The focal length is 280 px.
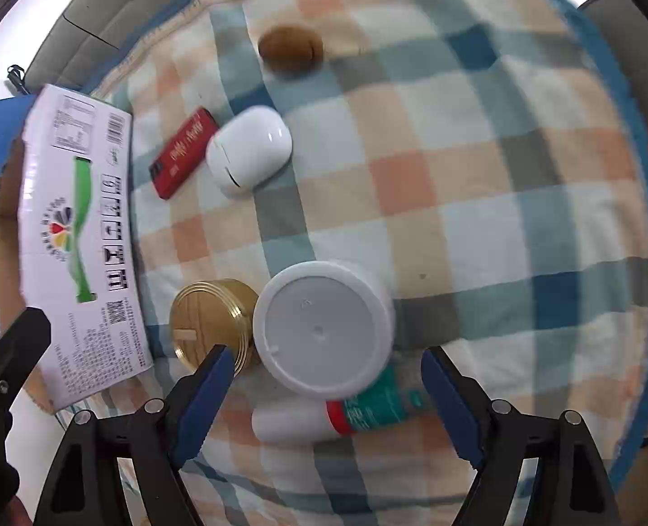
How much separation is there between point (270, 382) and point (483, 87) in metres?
0.217

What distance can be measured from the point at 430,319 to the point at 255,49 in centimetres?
20.7

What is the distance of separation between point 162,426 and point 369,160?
0.145 meters

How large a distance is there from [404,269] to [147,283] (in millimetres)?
197

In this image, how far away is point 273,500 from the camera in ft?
0.577

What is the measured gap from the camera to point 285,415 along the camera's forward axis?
15.3 cm

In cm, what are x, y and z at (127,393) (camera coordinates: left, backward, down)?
(21.5, -22.3, 13.9)

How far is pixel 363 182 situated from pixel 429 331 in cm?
8.4

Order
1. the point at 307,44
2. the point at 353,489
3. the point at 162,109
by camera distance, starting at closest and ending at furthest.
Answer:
the point at 307,44 < the point at 353,489 < the point at 162,109

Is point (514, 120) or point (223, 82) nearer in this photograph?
point (514, 120)

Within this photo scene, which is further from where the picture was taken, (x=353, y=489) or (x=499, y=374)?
(x=353, y=489)

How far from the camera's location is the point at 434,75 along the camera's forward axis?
4.69 inches

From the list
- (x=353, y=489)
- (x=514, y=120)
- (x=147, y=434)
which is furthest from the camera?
(x=353, y=489)

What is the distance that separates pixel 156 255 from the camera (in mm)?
191

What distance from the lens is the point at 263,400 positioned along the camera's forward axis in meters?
0.169

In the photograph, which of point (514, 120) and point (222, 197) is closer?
point (514, 120)

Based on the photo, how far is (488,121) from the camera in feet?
0.370

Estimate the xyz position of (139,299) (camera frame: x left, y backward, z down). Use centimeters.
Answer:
(16.1, -20.3, 3.0)

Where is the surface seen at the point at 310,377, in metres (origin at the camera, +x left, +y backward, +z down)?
(0.007, -0.129, 0.056)

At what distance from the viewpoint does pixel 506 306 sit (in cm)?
12.0

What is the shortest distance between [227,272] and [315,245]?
61 mm

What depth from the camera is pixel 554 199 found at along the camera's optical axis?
0.339 feet

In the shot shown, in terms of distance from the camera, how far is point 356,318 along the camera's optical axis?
0.120 m
